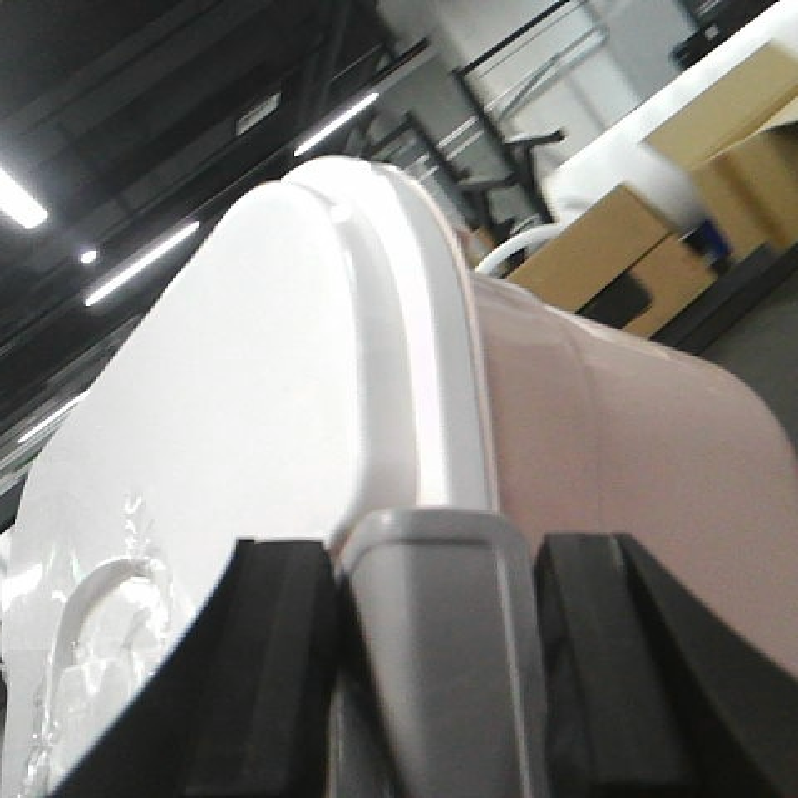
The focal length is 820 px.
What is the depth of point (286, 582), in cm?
9.4
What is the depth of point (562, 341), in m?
0.180
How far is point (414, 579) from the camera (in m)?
0.099
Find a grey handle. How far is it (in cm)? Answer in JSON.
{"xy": [434, 667], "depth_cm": 9.6}
